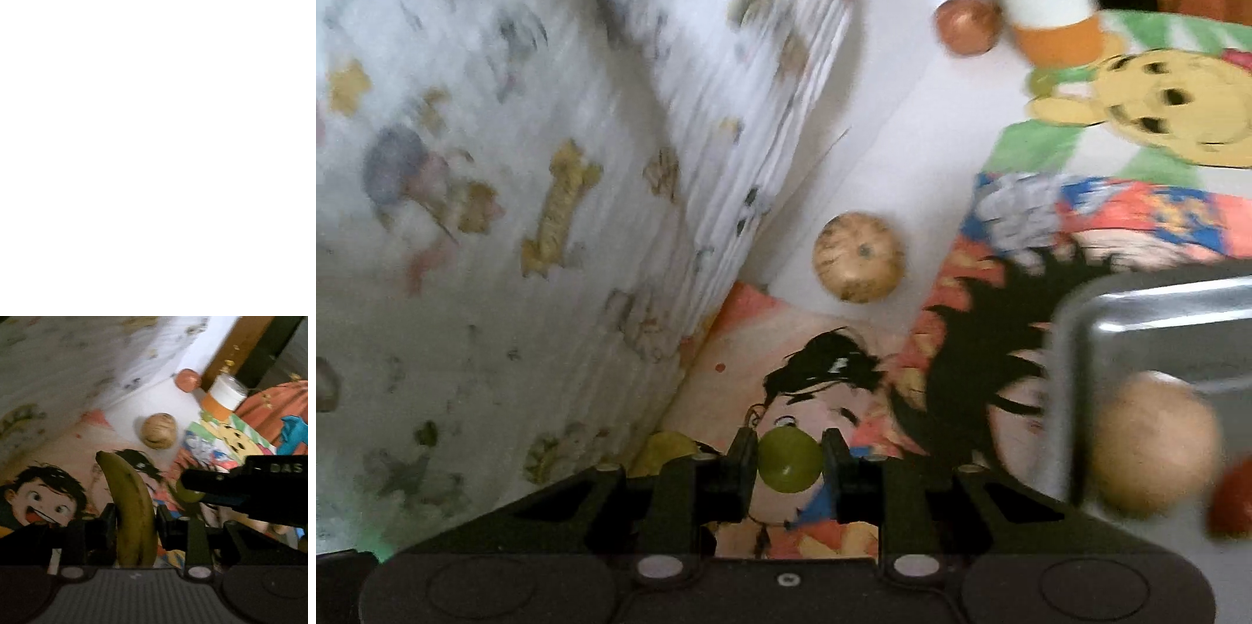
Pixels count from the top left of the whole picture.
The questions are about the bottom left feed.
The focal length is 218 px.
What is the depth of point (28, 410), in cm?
13.0
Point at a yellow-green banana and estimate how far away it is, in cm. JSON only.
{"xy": [131, 506], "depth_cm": 12.5}
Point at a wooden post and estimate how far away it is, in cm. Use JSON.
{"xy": [251, 318], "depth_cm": 42.3}
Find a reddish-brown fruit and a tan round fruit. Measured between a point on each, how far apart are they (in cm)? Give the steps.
Reddish-brown fruit: pixel (188, 380), depth: about 51.6 cm
Tan round fruit: pixel (159, 430), depth: about 29.4 cm
Gap in the image plane: about 18.8 cm
Depth gap = 51.6 - 29.4 = 22.2 cm
Straight-line distance = sqrt(gap in the image plane^2 + depth gap^2) = sqrt(18.8^2 + 22.2^2) = 29.1 cm
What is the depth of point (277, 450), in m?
0.762
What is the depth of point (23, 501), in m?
0.179
